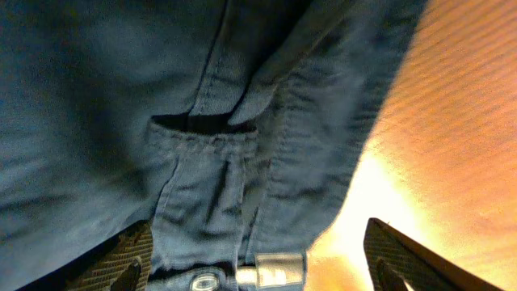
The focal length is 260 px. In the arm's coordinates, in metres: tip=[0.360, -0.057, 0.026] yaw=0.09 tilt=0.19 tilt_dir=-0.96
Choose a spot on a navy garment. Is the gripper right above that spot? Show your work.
Navy garment: pixel (183, 116)
Where the gripper would land: (248, 172)
Gap right in the picture: about -0.026 m
Gap up in the picture: about 0.031 m
Picture right, in the arm's axes = (cos(yaw), sin(yaw)) = (cos(0.09), sin(0.09)) = (0.996, 0.090)
Picture up, in the arm's axes = (-sin(yaw), cos(yaw)) = (-0.090, 0.996)
Move = gap right * picture right + gap up * picture up = -0.026 * (0.996, 0.090) + 0.031 * (-0.090, 0.996) = (-0.029, 0.029) m
Goal = tip + move = (0.360, -0.057) + (-0.029, 0.029) = (0.331, -0.028) m
Distance to move = sqrt((-0.029)^2 + 0.029^2) = 0.041 m
Lined up (within 0.02 m)? 0.041 >= 0.02, so no
